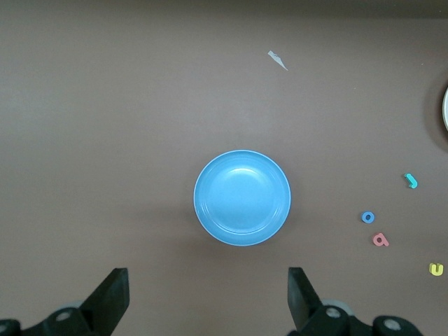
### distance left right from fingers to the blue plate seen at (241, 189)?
Right: 4.2 centimeters

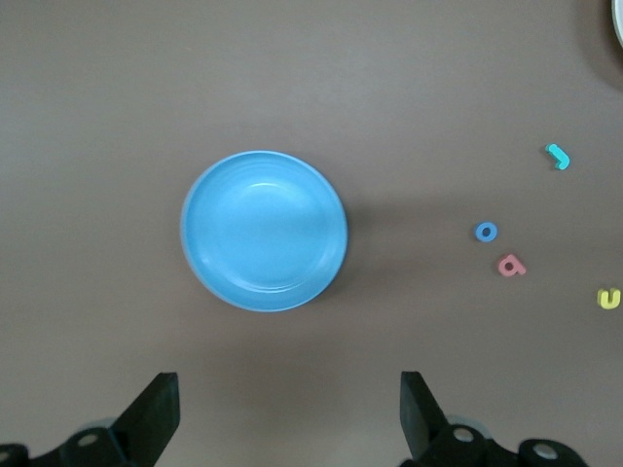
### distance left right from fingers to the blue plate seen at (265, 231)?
Left: 5.1 centimeters

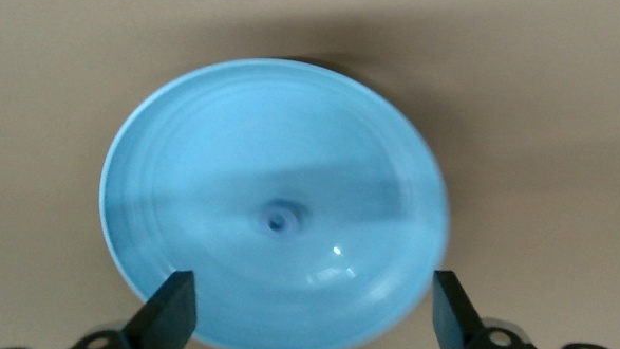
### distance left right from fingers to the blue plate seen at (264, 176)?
Left: 3.5 centimeters

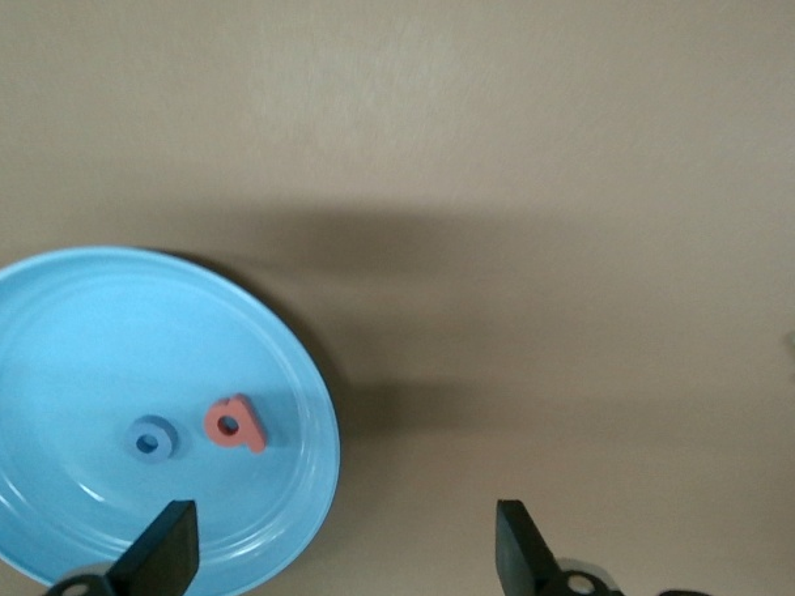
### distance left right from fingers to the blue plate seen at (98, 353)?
Left: 12.8 centimeters

